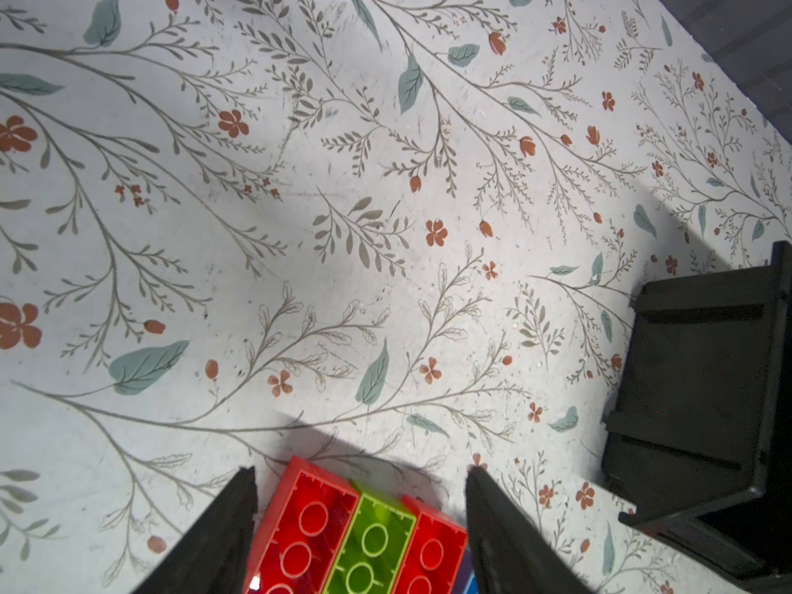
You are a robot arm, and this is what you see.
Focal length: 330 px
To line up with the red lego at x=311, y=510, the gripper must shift left.
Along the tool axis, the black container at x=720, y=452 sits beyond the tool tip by 6 centimeters.
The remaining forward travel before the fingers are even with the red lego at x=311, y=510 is 3 centimeters.
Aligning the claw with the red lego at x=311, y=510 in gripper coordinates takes 2 centimeters to the left and 6 centimeters down.
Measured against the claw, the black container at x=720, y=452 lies right.
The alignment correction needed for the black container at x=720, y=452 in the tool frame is 19 centimeters to the right and 6 centimeters down.
